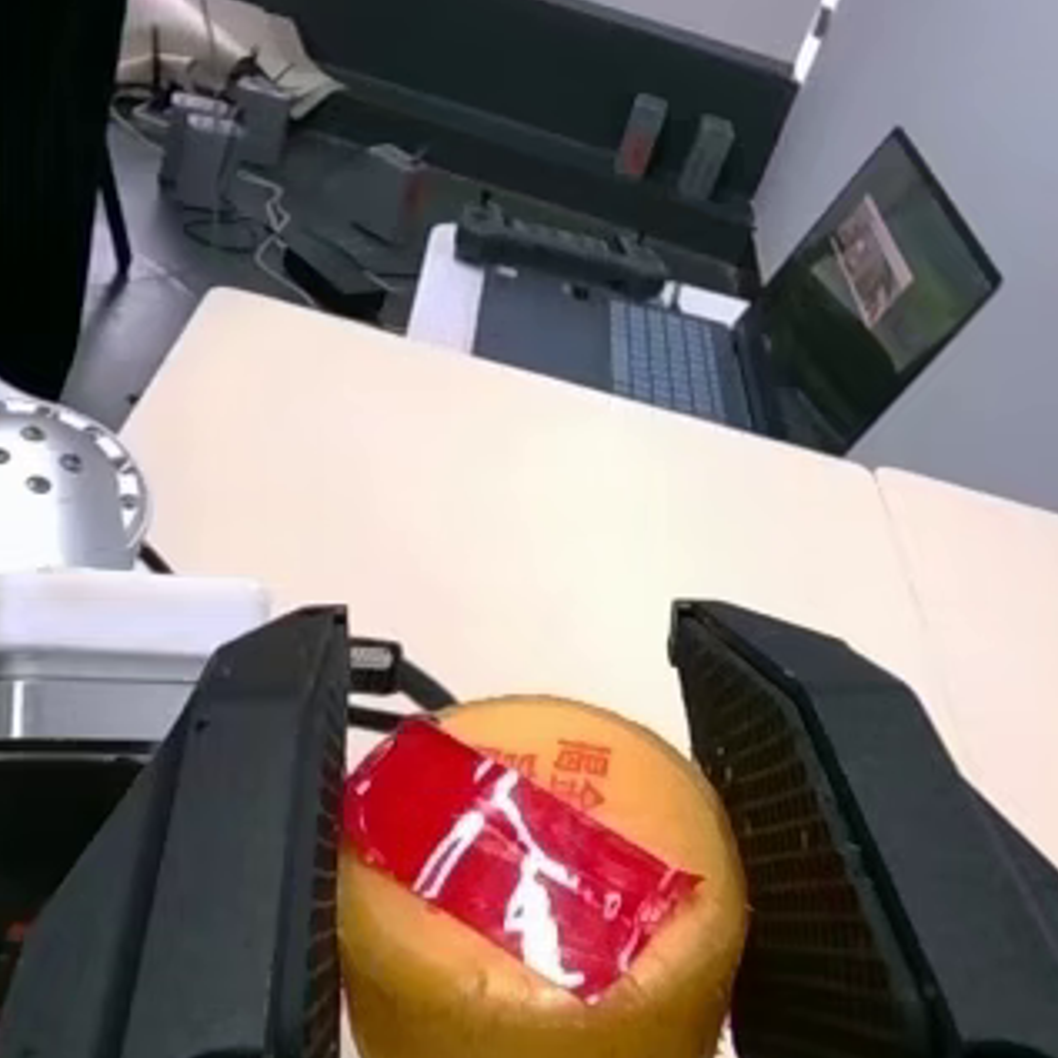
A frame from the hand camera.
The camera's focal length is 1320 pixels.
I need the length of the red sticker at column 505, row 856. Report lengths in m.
0.021 metres

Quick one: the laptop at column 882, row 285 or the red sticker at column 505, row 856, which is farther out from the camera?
the laptop

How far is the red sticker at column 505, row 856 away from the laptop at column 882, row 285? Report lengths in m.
0.997 metres

